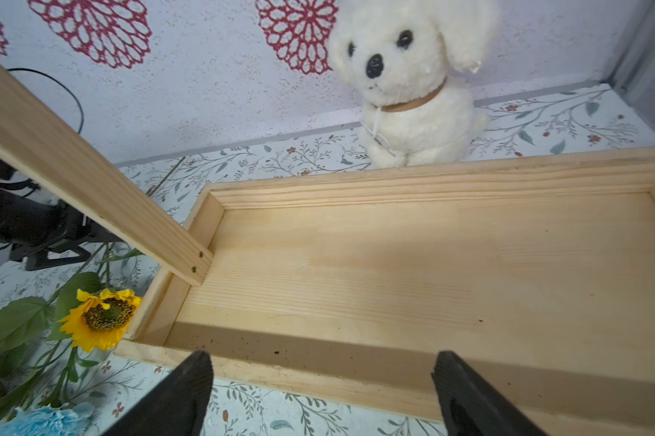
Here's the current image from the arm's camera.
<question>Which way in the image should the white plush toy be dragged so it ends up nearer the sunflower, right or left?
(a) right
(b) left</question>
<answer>b</answer>
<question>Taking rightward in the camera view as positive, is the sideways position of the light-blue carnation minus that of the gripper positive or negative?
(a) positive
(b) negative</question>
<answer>b</answer>
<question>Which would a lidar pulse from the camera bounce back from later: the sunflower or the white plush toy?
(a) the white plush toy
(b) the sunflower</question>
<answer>b</answer>
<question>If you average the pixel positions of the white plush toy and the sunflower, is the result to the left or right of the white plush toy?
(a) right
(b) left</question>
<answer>b</answer>
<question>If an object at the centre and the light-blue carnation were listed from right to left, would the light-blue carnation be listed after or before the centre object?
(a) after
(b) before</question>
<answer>a</answer>
